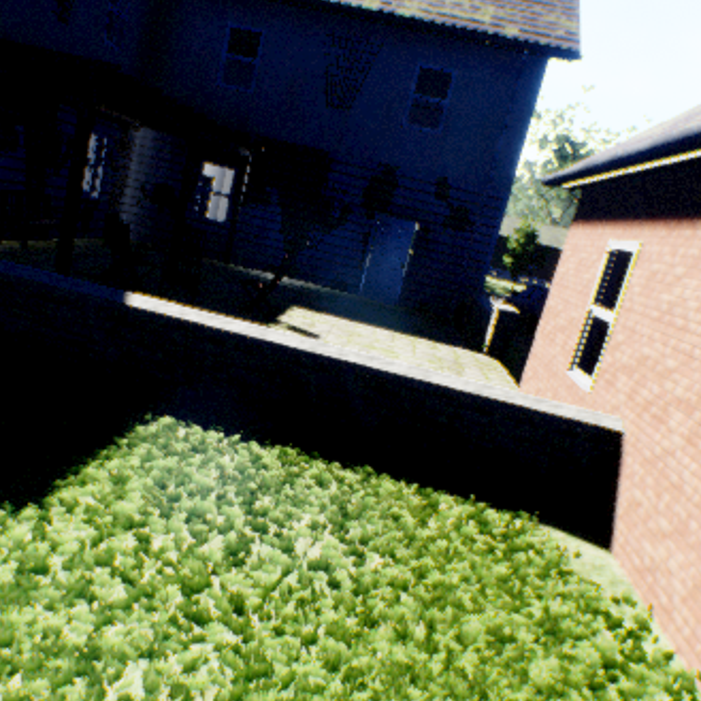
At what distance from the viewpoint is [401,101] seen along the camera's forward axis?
17.8m

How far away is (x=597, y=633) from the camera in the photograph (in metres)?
4.26

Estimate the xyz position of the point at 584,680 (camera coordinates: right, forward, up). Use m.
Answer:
(1.18, 3.57, -1.70)

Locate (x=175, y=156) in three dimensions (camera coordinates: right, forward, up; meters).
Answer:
(-4.83, 18.35, 5.27)

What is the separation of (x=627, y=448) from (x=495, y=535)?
1.59 meters

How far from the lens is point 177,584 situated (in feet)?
11.5

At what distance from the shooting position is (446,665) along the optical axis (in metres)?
3.48

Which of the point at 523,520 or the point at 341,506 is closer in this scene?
the point at 341,506

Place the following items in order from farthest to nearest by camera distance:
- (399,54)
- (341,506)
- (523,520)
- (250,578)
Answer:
1. (399,54)
2. (523,520)
3. (341,506)
4. (250,578)

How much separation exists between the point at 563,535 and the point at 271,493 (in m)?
2.48

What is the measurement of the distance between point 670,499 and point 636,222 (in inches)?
132

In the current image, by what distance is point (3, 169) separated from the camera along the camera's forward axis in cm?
1245

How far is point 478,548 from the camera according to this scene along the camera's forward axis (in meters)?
4.88

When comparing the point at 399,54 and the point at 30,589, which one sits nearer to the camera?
the point at 30,589

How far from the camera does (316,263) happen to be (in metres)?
18.6

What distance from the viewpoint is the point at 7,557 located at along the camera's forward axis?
10.9ft

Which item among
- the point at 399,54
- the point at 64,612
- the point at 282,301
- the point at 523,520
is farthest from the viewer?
the point at 399,54

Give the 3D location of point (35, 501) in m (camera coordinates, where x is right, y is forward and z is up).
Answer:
(-1.91, 3.93, -0.91)

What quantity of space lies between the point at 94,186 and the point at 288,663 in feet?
52.3

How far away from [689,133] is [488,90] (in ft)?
43.4

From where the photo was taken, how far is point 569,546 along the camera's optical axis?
5.53 meters

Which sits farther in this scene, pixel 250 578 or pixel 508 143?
pixel 508 143

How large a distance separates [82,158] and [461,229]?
1140cm
